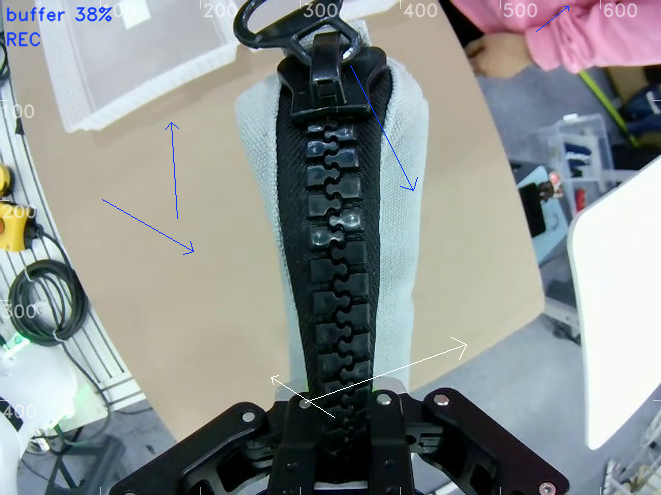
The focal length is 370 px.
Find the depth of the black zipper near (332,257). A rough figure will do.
Seen from the camera, the black zipper near (332,257) lies at a depth of 91 millimeters.
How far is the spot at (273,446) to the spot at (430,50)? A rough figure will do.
The vector from the spot at (273,446) to the spot at (430,50) has a length of 500 millimeters.
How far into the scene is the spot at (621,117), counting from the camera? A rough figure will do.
The depth of the spot at (621,117) is 1509 millimeters.
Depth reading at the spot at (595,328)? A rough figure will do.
The estimated depth of the spot at (595,328) from the camera is 580 millimeters.
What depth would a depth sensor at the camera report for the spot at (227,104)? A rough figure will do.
The z-distance from the camera to the spot at (227,104) is 411 millimeters.
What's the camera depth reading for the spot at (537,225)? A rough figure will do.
The depth at the spot at (537,225) is 1031 millimeters.
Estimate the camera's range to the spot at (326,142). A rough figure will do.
The spot at (326,142) has a depth from the camera of 91 millimeters.
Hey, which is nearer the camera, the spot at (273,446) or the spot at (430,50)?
Comparing the spot at (273,446) and the spot at (430,50), the smaller distance from the camera belongs to the spot at (273,446).
